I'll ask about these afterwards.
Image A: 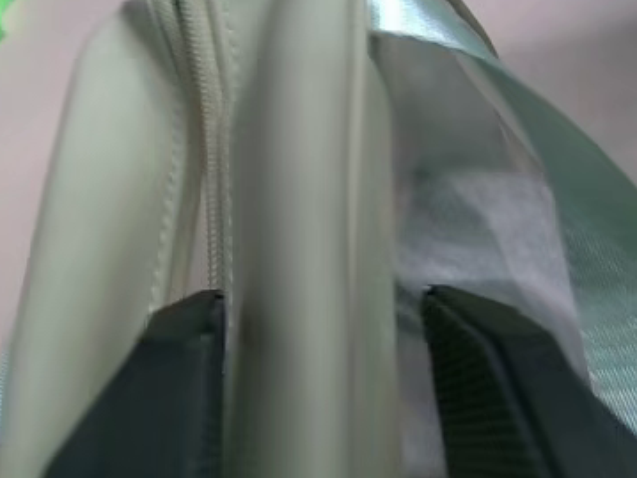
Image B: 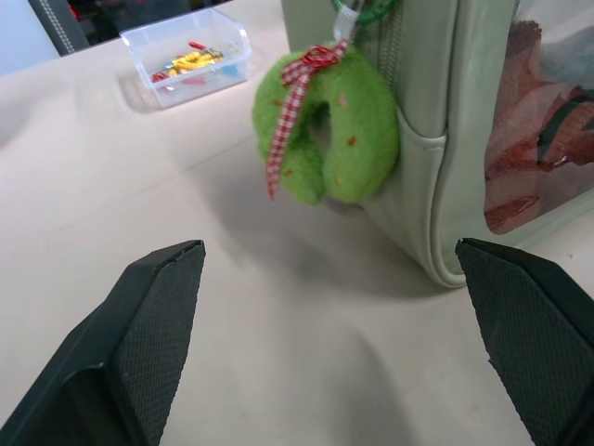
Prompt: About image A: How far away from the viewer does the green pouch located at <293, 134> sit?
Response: 9.9 cm

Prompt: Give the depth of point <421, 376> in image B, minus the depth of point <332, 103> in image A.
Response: 2.9 cm

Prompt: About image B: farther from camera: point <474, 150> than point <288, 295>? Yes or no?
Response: no

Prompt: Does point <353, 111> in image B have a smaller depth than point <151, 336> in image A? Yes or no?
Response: no

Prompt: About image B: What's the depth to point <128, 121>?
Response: 32.9 cm

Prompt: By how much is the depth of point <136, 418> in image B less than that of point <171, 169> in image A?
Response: 7.1 cm

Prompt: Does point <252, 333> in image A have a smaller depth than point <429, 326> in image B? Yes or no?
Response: yes

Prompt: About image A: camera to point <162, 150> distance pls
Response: 13.3 cm

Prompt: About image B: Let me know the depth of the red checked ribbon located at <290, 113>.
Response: 13.4 cm

